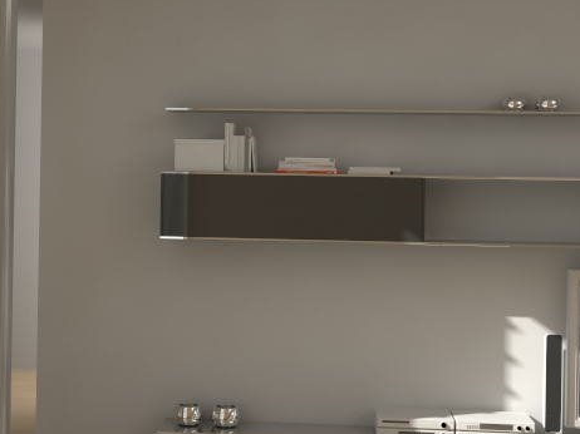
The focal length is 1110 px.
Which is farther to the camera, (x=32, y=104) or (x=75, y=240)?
(x=32, y=104)

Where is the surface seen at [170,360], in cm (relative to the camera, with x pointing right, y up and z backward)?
(-59, -70, -542)

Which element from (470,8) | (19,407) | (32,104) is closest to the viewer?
(470,8)

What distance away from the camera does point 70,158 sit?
5.41m

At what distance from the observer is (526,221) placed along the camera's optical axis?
5347mm

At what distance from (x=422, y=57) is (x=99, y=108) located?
1578mm

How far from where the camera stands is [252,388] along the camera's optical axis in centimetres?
541

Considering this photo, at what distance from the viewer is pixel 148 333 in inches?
214

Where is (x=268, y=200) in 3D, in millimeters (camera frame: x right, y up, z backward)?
(-102, 78, -5084)

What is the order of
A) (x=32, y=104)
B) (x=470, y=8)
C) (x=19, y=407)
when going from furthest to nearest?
(x=32, y=104) → (x=19, y=407) → (x=470, y=8)

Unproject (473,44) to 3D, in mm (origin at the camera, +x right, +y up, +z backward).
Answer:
(867, 819, -5329)

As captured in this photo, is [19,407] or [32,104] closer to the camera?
[19,407]

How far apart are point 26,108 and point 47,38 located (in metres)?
3.97

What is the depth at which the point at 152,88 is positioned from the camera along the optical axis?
538 centimetres

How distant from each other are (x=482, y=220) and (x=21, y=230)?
5028mm

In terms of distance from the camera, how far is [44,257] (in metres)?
5.43

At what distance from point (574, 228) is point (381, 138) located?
3.25 feet

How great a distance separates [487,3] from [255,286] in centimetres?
174

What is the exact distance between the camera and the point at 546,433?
528 centimetres

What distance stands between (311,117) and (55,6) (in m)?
1.37

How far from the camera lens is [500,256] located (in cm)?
536

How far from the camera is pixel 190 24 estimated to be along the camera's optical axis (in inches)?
211

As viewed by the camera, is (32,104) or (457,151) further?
(32,104)
